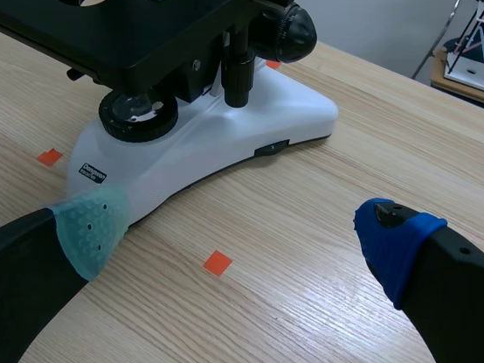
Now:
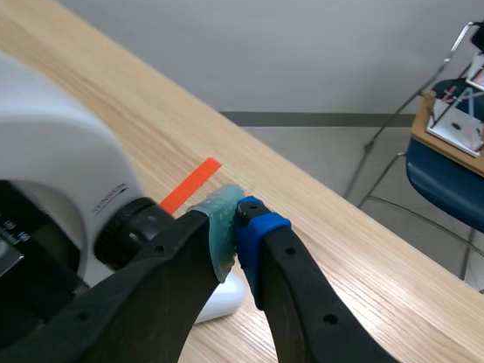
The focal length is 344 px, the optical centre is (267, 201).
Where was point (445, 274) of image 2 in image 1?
out of view
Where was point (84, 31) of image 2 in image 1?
out of view
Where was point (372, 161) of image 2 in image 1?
hidden
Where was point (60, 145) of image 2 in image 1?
out of view
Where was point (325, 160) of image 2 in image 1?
hidden
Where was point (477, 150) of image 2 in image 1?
out of view
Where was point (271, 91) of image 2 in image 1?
hidden
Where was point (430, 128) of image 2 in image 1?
[447, 74]
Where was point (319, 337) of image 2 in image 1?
on the gripper
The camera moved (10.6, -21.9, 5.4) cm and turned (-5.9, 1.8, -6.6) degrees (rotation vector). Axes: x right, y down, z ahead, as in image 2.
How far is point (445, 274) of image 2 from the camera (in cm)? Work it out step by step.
Same point in image 1: out of view, so can't triangulate
Depth by eye ≈ 41.8 cm
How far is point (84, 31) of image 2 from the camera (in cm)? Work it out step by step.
Same point in image 1: out of view, so can't triangulate
Depth by eye ≈ 49.1 cm
